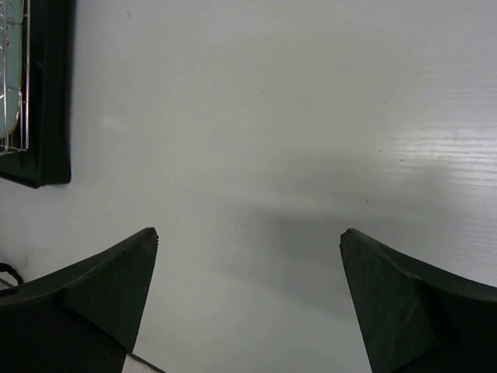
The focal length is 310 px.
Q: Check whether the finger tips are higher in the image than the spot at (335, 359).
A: Yes.
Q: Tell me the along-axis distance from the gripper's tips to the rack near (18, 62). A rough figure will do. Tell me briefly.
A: 29 cm more.
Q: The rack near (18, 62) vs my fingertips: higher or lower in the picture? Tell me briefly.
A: In the picture, the rack near (18, 62) appears higher than the fingertips.
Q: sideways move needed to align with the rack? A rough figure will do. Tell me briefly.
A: Probably 29 cm to the left.
